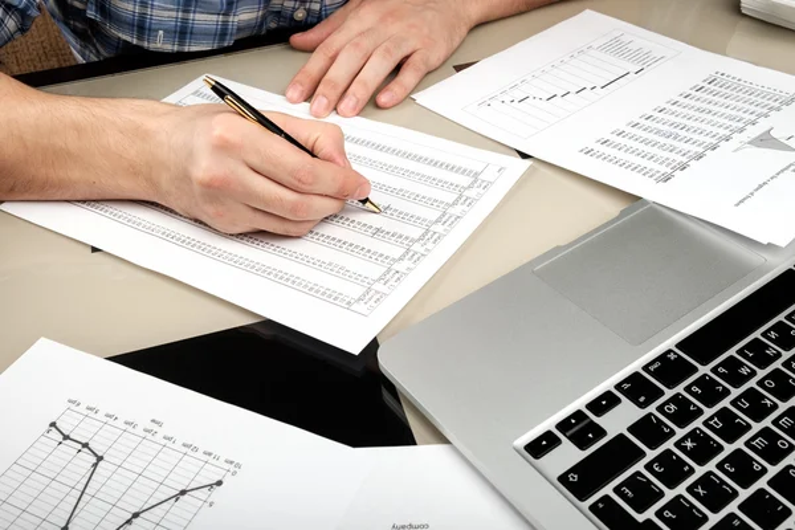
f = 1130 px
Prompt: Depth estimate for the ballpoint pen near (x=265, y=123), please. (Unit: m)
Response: 0.633 m

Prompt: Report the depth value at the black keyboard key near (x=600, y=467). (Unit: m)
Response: 0.495 m

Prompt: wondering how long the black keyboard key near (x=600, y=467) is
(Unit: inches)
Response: 1.4 in

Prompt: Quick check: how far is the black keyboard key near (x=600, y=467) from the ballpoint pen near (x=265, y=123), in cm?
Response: 27.2 cm

